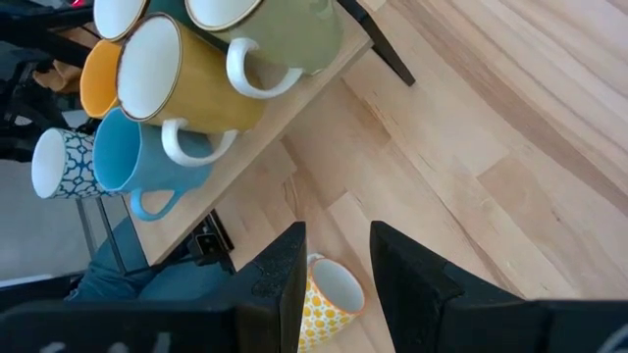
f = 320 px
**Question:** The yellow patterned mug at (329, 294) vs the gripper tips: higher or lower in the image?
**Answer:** lower

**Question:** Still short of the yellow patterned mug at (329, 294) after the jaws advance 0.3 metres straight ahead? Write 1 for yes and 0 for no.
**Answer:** 0

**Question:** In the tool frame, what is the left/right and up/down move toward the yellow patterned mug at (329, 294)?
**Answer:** right 0.010 metres and down 0.222 metres

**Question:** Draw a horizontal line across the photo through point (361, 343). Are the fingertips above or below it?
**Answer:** above

